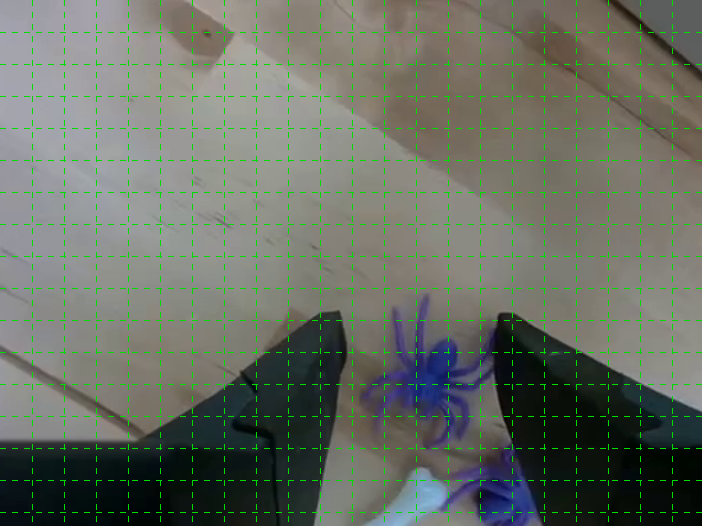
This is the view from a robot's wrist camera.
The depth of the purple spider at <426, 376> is 4 in.
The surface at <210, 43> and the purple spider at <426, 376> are 3 in apart.
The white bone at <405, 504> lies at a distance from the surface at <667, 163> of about 4 in.
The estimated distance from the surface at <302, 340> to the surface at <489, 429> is 2 in.
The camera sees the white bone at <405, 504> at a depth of 4 in.
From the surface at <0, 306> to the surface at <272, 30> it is 3 in.
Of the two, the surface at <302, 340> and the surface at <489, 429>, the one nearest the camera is the surface at <302, 340>.
